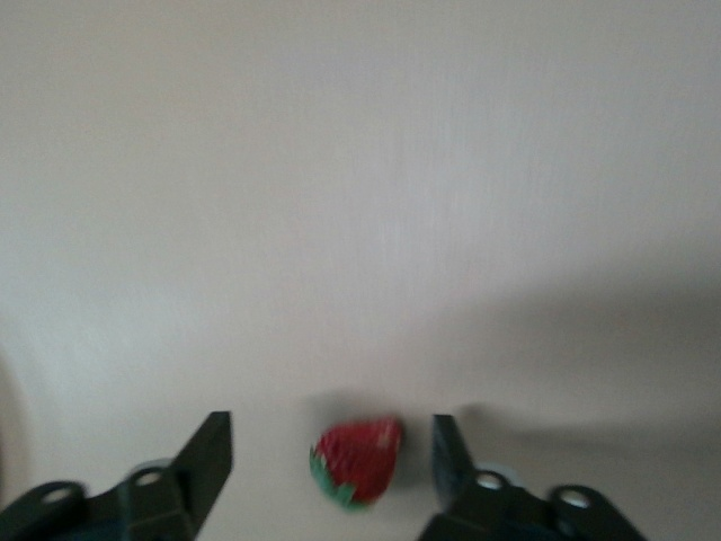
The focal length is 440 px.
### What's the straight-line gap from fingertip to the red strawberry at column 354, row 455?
1.5 cm

